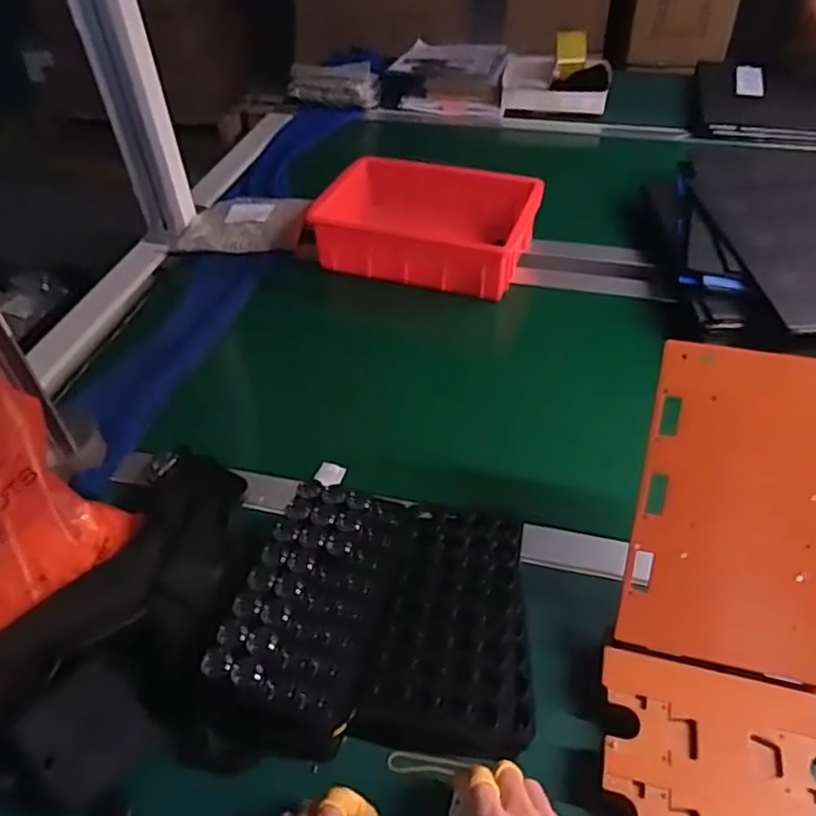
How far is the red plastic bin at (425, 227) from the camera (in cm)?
99.1
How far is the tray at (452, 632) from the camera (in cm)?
55.7
